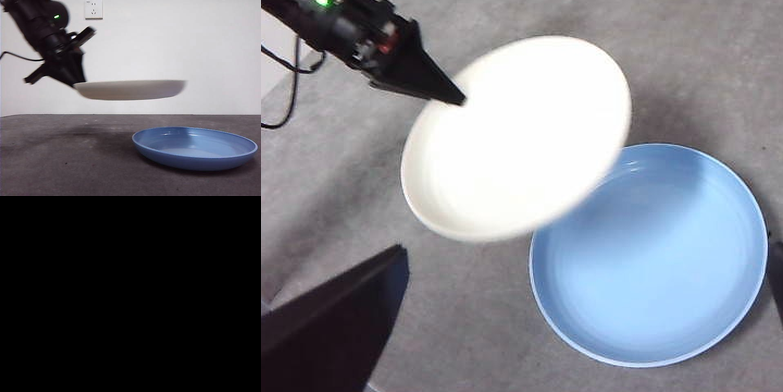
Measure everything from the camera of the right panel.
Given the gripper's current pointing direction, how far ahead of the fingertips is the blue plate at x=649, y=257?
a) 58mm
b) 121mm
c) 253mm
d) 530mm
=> c)
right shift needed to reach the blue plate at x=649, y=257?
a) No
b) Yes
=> b)
